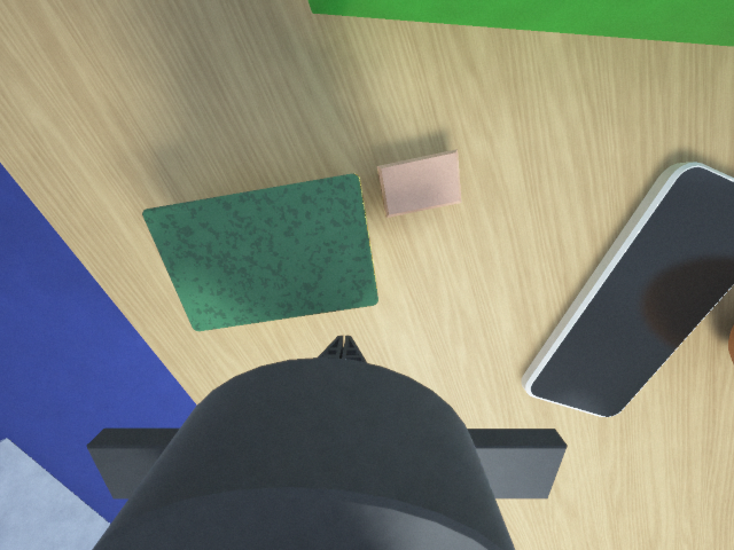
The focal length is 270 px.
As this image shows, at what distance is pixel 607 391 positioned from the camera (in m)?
0.164

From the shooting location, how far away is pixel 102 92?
11.5 centimetres

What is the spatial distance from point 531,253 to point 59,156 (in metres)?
0.230

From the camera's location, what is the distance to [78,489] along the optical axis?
3.729 feet

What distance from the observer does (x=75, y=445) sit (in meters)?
1.047

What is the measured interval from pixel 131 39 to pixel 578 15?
6.72 inches

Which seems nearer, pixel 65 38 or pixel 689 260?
pixel 65 38

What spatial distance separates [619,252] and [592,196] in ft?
0.103

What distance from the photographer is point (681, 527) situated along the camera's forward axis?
0.225m

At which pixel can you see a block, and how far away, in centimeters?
(420, 183), 11.8 centimeters

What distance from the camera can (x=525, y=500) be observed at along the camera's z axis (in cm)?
21.1

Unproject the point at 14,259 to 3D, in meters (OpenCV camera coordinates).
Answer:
(-1.021, -0.045, 0.788)

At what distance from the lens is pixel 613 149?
125 mm

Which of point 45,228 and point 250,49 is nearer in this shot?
point 250,49

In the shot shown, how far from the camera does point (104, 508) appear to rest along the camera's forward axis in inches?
46.43

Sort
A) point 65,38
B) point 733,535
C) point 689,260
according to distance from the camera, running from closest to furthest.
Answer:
point 65,38
point 689,260
point 733,535

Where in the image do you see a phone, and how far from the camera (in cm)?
(642,295), 14.1 cm

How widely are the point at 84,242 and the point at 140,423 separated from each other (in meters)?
1.256

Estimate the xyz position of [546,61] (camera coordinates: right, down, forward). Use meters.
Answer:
(0.074, -0.089, 0.113)

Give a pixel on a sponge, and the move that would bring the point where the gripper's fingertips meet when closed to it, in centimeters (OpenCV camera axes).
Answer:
(268, 252), offset (-2.9, -4.3, -1.8)
